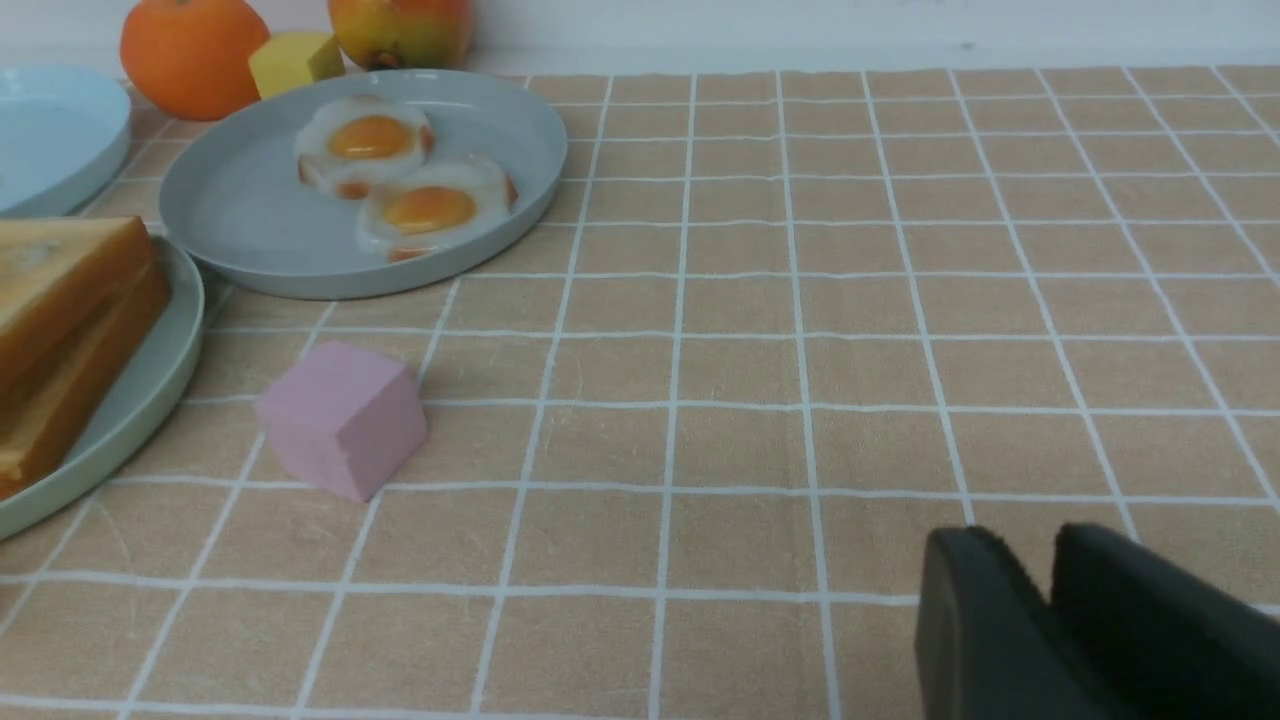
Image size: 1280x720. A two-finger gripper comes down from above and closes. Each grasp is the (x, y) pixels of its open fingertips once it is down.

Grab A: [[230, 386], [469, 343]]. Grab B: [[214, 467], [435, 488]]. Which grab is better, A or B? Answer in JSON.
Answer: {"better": "B", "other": "misses"}

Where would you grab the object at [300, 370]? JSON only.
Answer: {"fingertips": [[268, 494], [445, 408]]}

